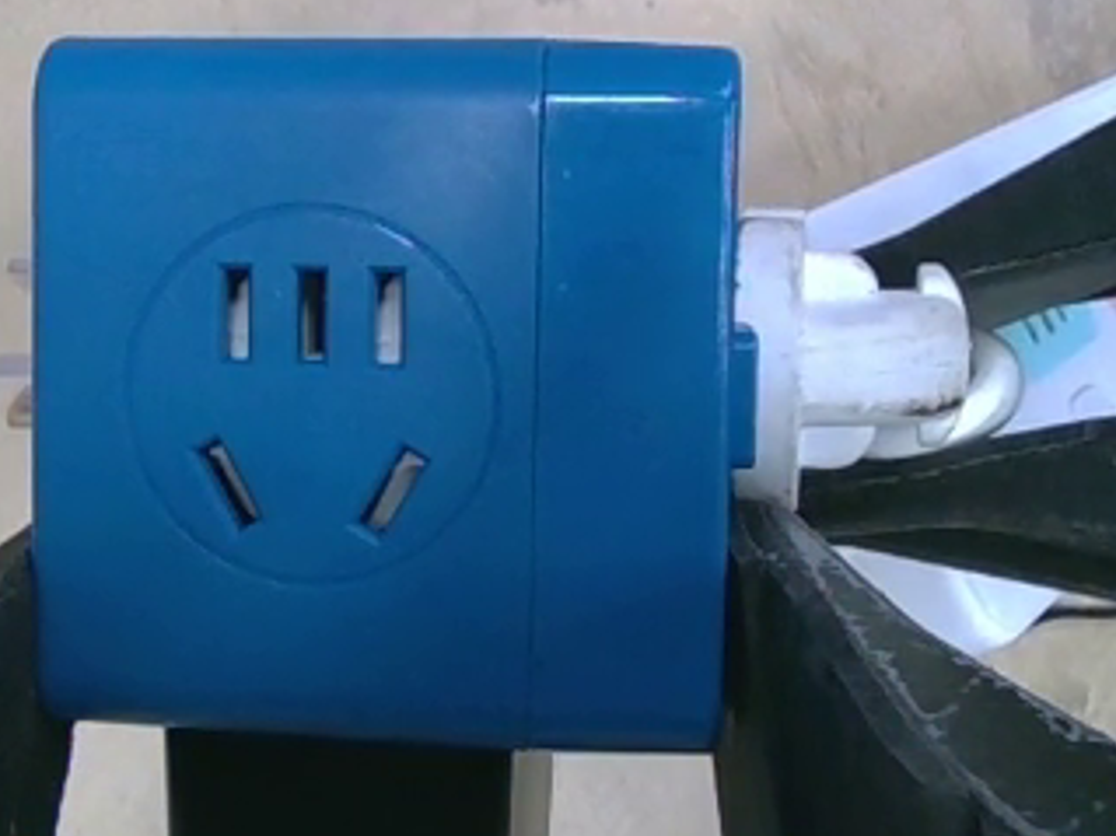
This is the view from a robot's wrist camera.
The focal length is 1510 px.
Operator: In the real world, how wide is the blue cube socket seen at (x=383, y=438)? No need to be exact. Say it as you would aloud.
Robot: six centimetres
